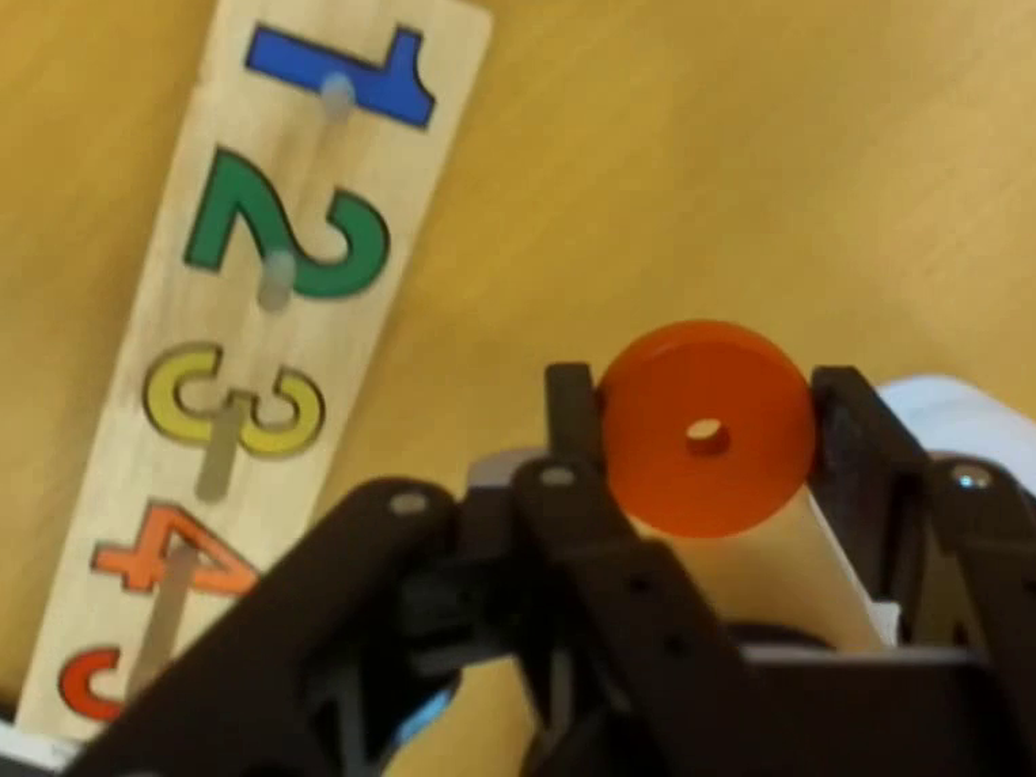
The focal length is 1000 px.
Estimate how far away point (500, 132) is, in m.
0.228
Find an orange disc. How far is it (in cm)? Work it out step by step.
Pixel: (705, 394)
Edges: (697, 321), (720, 535)
Span in pixels = sqrt((720 - 697)^2 + (535 - 321)^2) = 215 px
Physical span ≈ 3.7 cm
Depth = focal length * physical span / span in pixels = 1000 * 3.7 / 215 = 17.2 cm
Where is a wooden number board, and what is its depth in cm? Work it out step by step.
Pixel: (300, 184)
Edges: (129, 323), (354, 398)
Span in pixels = sqrt((354 - 129)^2 + (398 - 323)^2) = 237 px
Physical span ≈ 5.3 cm
Depth = focal length * physical span / span in pixels = 1000 * 5.3 / 237 = 22.4 cm
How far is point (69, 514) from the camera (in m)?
0.249
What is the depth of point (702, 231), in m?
0.247
